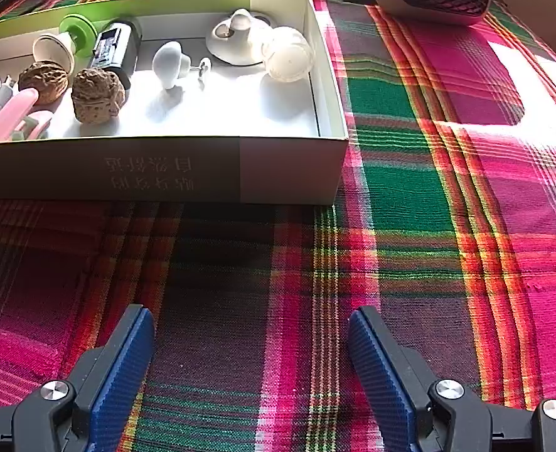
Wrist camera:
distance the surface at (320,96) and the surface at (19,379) ~17.7 centimeters
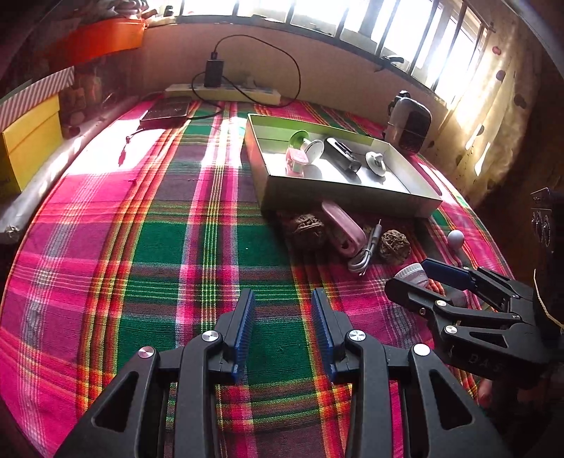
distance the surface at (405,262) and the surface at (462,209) ~32.9 centimeters
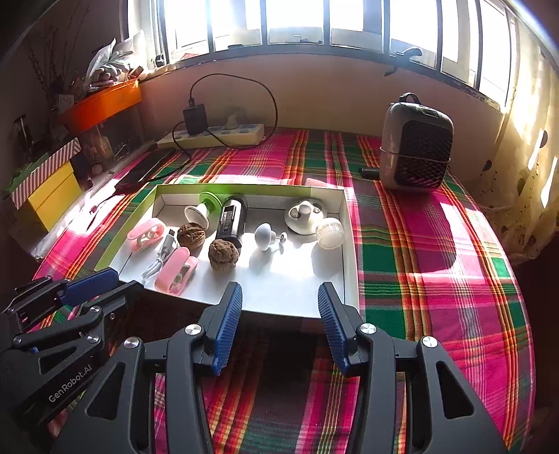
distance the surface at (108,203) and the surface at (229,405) ~37.9 centimeters
